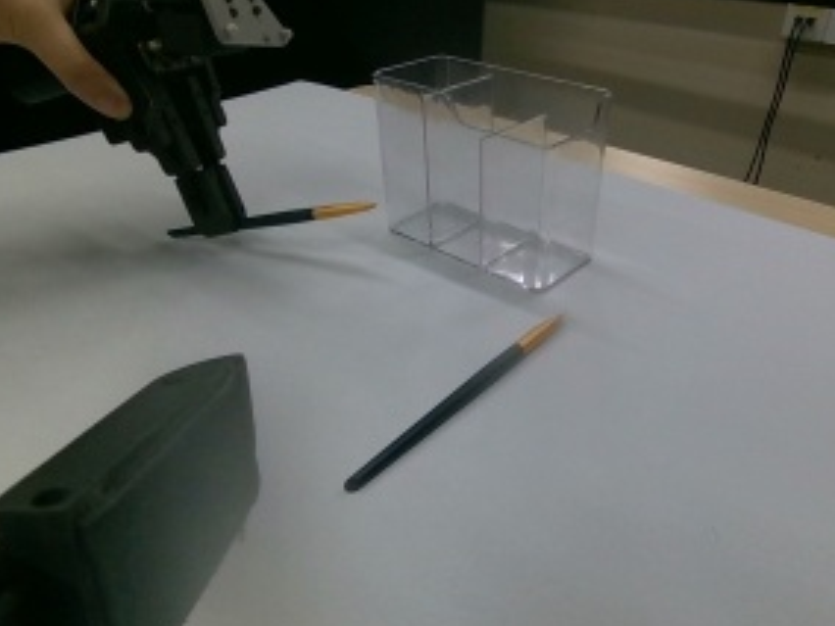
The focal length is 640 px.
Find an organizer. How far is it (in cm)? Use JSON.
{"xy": [457, 168], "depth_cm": 35.0}
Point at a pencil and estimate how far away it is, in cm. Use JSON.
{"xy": [510, 360], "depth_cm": 30.4}
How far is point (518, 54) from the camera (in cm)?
174.3
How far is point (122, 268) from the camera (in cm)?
37.6
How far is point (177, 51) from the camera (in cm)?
32.7
